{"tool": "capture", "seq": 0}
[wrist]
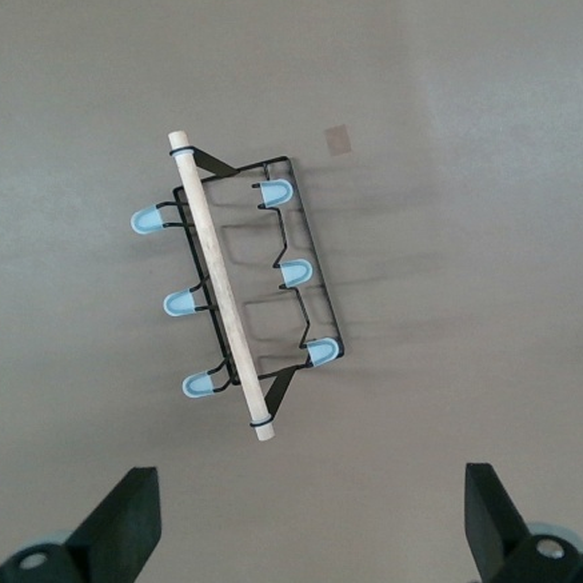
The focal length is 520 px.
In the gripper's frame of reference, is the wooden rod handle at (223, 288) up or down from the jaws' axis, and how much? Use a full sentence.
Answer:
In the wrist view, the vertical jog that puts the tool tip in line with the wooden rod handle at (223, 288) is 3.4 centimetres up.
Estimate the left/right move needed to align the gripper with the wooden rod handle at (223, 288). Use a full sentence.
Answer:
With respect to the gripper tips, the lateral displacement of the wooden rod handle at (223, 288) is 8.5 centimetres left.
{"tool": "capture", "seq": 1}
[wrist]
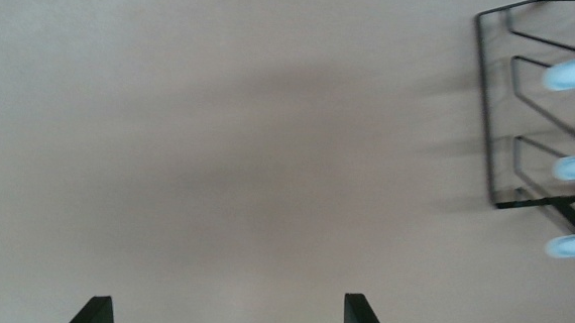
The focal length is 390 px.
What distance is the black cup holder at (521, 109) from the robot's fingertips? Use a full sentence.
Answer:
Right now, the black cup holder at (521, 109) is 40.8 centimetres from the gripper tips.
